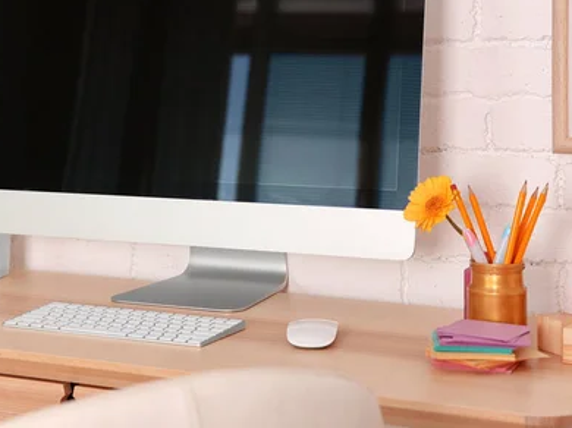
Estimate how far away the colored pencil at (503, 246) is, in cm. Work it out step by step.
Edges: (509, 224), (498, 263)
Physical size across the view ≈ 5.3 cm
Size in pixels = √((509 - 498)² + (263 - 224)²) = 41 px
Focal length ≈ 1240 px
Depth = focal length × physical size / size in pixels = 1240 × 5.3 / 41 = 160.3 cm
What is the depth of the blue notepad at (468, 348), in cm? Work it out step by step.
Edges: (432, 336), (513, 353)
Physical size across the view ≈ 9.7 cm
Size in pixels = √((513 - 432)² + (353 - 336)²) = 83 px
Depth = focal length × physical size / size in pixels = 1240 × 9.7 / 83 = 144.9 cm
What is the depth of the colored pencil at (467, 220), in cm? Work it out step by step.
Edges: (451, 185), (483, 262)
Physical size across the view ≈ 11.0 cm
Size in pixels = √((483 - 451)² + (262 - 185)²) = 83 px
Depth = focal length × physical size / size in pixels = 1240 × 11.0 / 83 = 164.3 cm
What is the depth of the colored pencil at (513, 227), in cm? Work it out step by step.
Edges: (525, 181), (506, 264)
Physical size across the view ≈ 10.9 cm
Size in pixels = √((525 - 506)² + (264 - 181)²) = 85 px
Depth = focal length × physical size / size in pixels = 1240 × 10.9 / 85 = 159.0 cm
